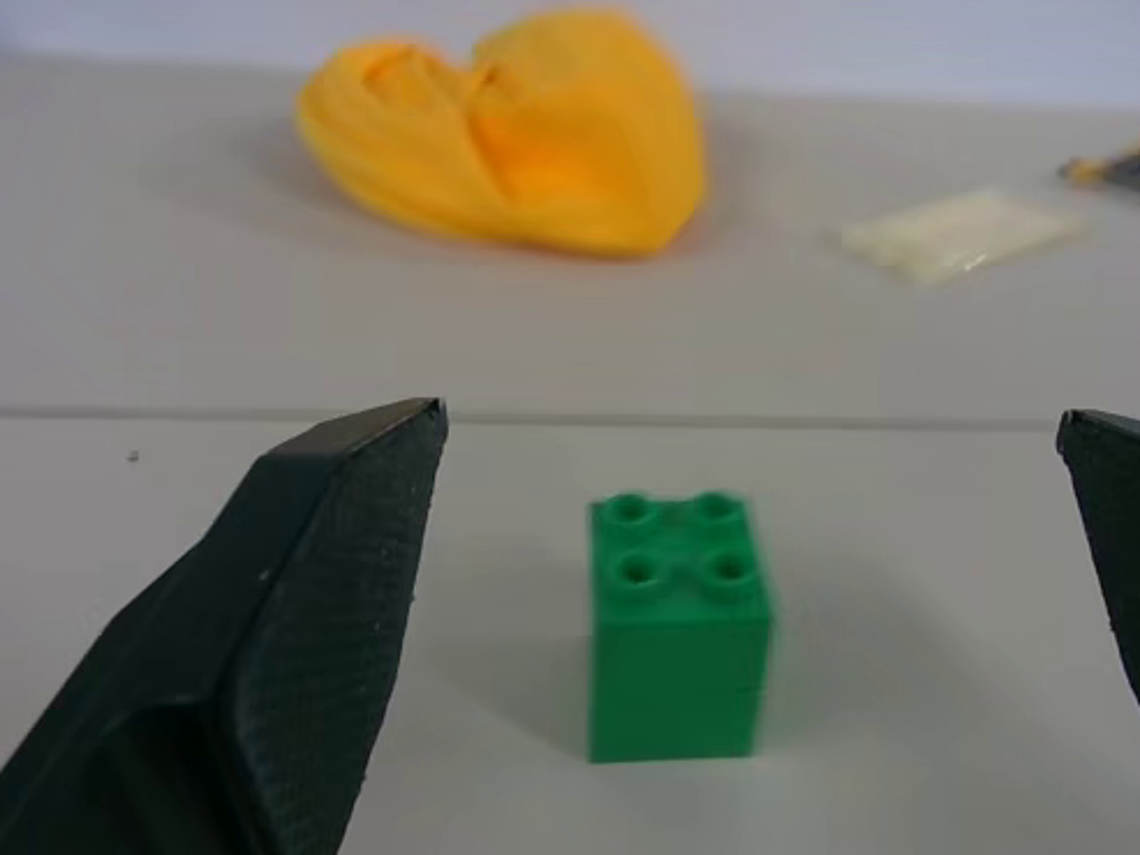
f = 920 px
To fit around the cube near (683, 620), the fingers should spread 3 centimeters.
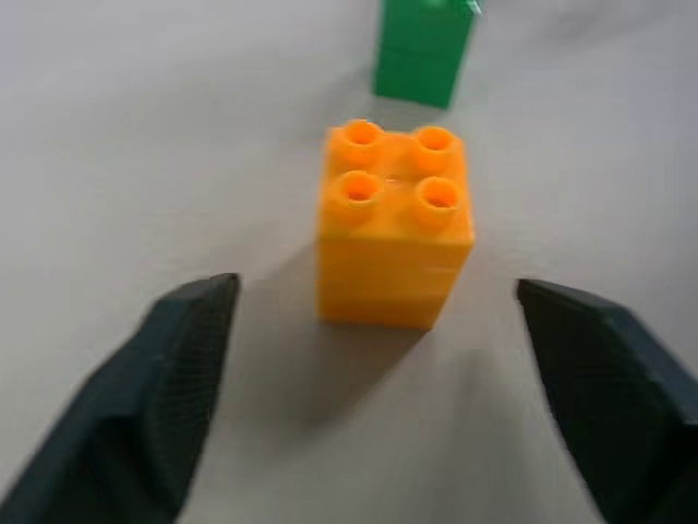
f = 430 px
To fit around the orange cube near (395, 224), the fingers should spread 3 centimeters.
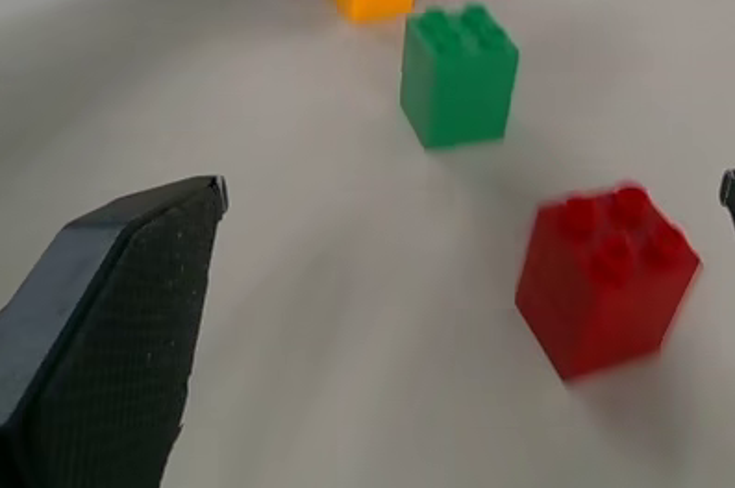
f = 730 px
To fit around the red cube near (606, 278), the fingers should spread 5 centimeters.
